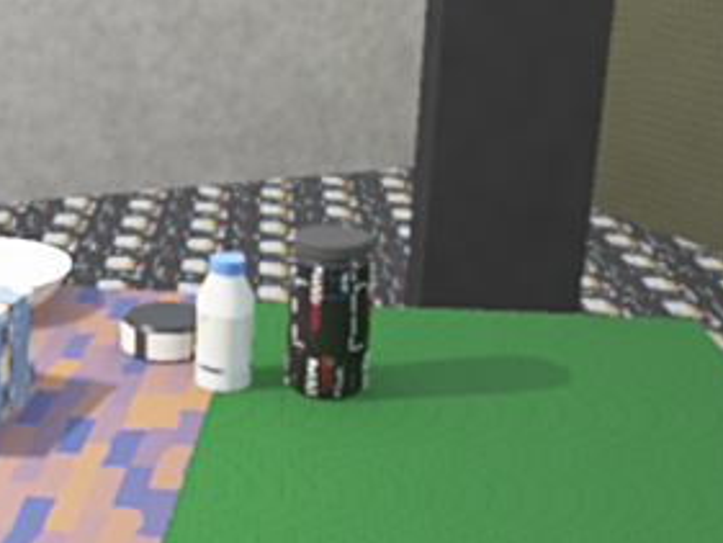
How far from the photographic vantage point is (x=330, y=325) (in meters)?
1.15

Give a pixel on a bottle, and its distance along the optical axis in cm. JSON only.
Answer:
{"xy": [225, 325], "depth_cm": 115.5}

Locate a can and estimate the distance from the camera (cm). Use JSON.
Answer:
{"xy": [163, 333], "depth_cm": 121.2}

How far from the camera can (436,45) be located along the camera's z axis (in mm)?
2916

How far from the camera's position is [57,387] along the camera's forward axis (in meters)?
1.16

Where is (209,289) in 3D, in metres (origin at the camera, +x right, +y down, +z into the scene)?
(-0.133, 0.016, 1.156)

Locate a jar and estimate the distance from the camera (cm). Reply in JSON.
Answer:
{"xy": [330, 312], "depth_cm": 114.3}

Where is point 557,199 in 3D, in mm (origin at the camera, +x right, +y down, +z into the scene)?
(424, -157, 2961)

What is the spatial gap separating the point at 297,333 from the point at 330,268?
7.0 cm

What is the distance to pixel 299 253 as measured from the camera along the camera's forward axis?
114.9 centimetres

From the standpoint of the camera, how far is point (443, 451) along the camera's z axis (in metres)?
1.09

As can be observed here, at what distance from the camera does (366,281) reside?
115.1 cm

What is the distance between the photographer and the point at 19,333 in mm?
1092

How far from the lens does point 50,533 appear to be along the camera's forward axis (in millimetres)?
909
